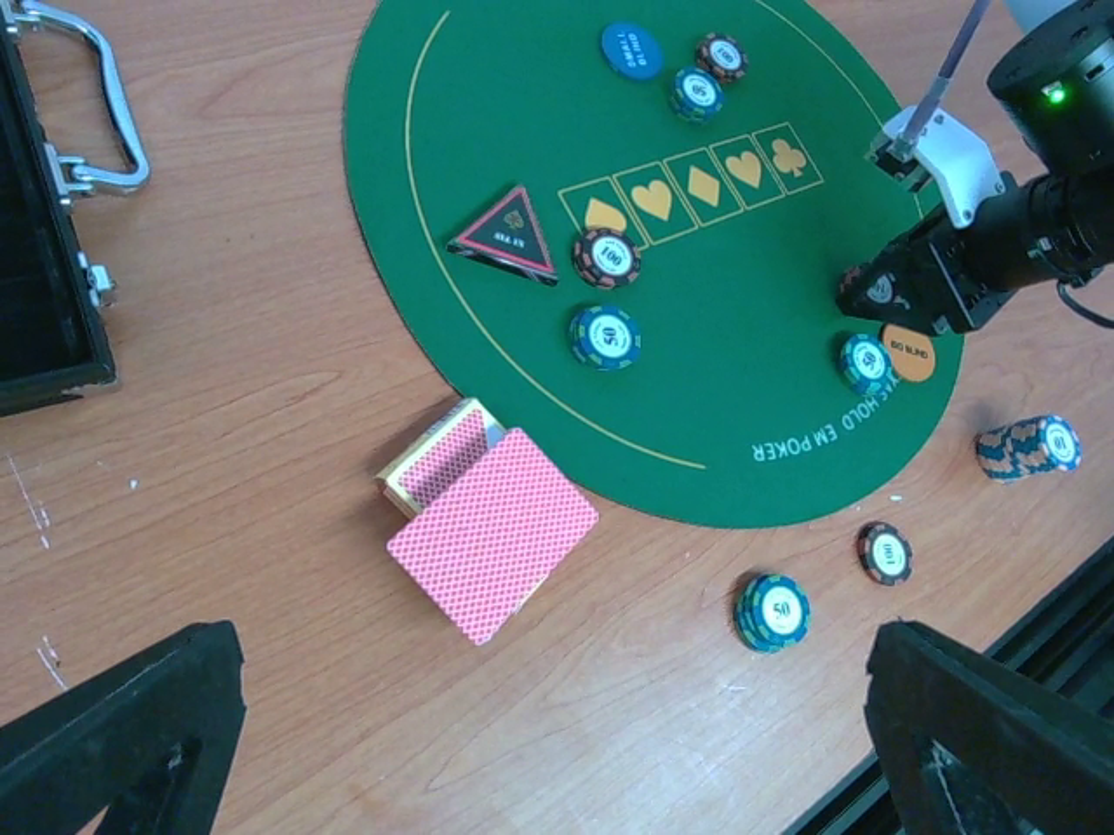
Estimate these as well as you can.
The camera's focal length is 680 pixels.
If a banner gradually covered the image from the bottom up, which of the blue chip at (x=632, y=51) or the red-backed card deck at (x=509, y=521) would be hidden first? the red-backed card deck
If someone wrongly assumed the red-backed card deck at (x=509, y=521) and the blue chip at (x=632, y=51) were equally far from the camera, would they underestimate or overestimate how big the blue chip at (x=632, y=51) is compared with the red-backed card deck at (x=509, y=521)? underestimate
